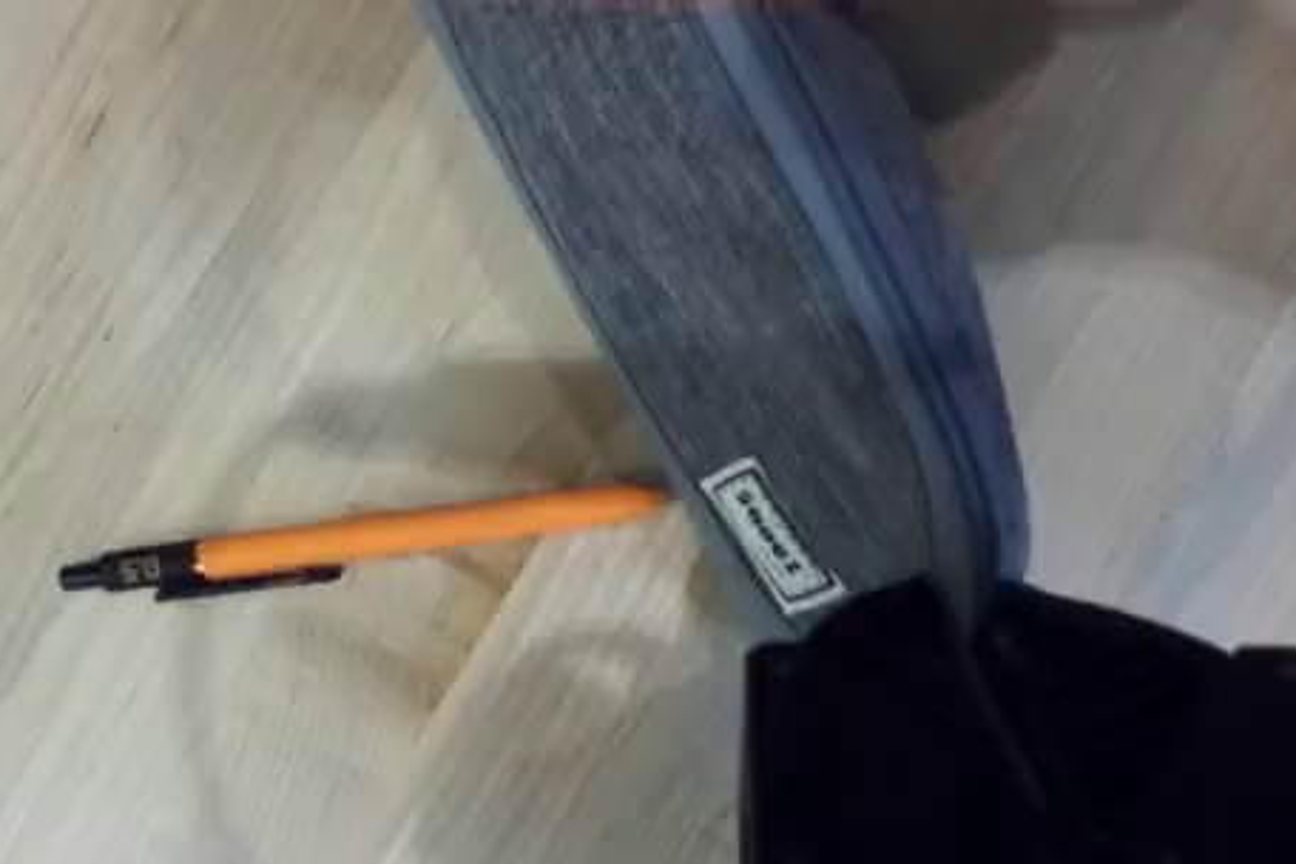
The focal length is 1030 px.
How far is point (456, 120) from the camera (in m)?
0.262
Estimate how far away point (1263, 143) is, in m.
0.280
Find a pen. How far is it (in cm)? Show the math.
Pixel: (294, 555)
Opposite edges: (64, 588), (660, 504)
Apparent span = √((660 - 64)² + (588 - 504)²) = 602 px
Physical span ≈ 14.6 cm
Depth = focal length × physical span / apparent span = 1030 × 14.6 / 602 = 25.0 cm
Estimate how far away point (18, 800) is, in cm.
25.6
